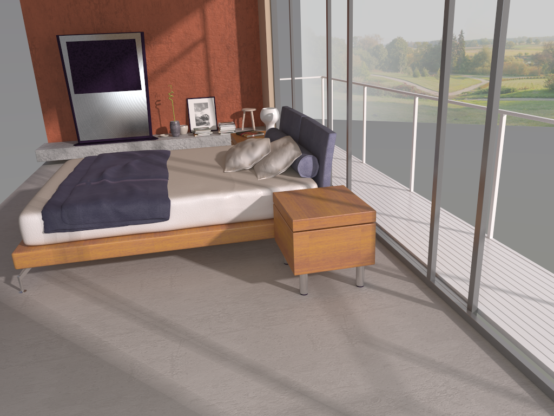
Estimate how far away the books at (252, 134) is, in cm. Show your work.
Opposite edges: (235, 134), (264, 133)
True size ≈ 35.7 cm
Size in pixels = sqrt((264 - 235)^2 + (134 - 133)^2) = 29 px
Focal length ≈ 480 px
Depth = focal length * true size / size in pixels = 480 * 35.7 / 29 = 590.9 cm
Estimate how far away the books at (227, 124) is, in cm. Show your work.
Opposite edges: (217, 124), (235, 123)
True size ≈ 28.1 cm
Size in pixels = sqrt((235 - 217)^2 + (124 - 123)^2) = 18 px
Depth = focal length * true size / size in pixels = 480 * 28.1 / 18 = 749.3 cm
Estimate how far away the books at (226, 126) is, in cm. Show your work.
Opposite edges: (218, 126), (235, 125)
True size ≈ 27.7 cm
Size in pixels = sqrt((235 - 218)^2 + (126 - 125)^2) = 17 px
Depth = focal length * true size / size in pixels = 480 * 27.7 / 17 = 782.1 cm
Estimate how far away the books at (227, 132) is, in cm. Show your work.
Opposite edges: (218, 132), (235, 131)
True size ≈ 27.2 cm
Size in pixels = sqrt((235 - 218)^2 + (132 - 131)^2) = 17 px
Depth = focal length * true size / size in pixels = 480 * 27.2 / 17 = 768.0 cm
